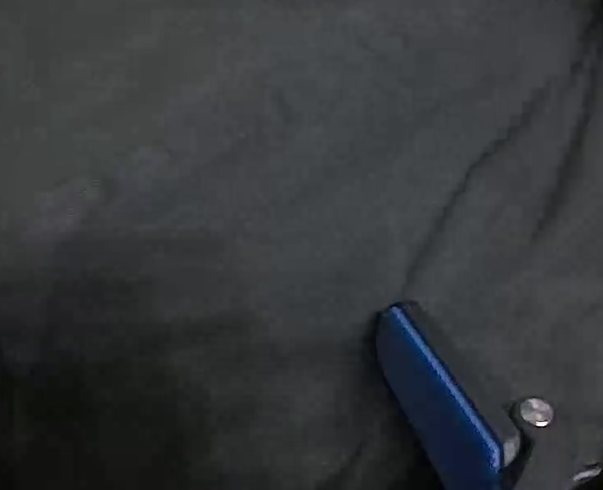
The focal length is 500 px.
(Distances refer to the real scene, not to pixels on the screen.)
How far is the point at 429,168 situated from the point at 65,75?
10.6 centimetres

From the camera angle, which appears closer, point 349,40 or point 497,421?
point 497,421

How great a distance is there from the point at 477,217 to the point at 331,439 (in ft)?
0.245

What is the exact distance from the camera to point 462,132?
0.152 metres

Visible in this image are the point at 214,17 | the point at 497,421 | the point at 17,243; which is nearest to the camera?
the point at 497,421

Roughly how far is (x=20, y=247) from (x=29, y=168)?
2.1cm

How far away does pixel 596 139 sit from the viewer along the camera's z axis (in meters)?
0.169

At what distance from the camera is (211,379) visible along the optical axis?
0.358 feet

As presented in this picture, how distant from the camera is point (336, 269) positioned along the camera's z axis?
126 mm

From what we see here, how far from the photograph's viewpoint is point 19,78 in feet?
0.375

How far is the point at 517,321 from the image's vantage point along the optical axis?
135 mm

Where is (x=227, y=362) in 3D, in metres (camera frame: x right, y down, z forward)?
(-0.016, 0.027, 0.111)

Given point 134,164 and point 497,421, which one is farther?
point 134,164

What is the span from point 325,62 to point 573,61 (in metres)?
0.119

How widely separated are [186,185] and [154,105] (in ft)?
0.077

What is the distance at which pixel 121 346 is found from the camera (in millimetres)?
105

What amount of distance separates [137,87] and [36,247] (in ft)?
0.164

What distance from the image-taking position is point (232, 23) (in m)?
0.136

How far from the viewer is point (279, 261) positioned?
0.401ft

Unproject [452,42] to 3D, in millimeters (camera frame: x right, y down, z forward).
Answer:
(56, -67, 162)

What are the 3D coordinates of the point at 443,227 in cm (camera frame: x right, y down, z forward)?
(4.1, -0.4, 14.0)

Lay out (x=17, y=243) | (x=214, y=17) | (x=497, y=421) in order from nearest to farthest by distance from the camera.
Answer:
(x=497, y=421) < (x=17, y=243) < (x=214, y=17)

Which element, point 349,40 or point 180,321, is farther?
point 349,40
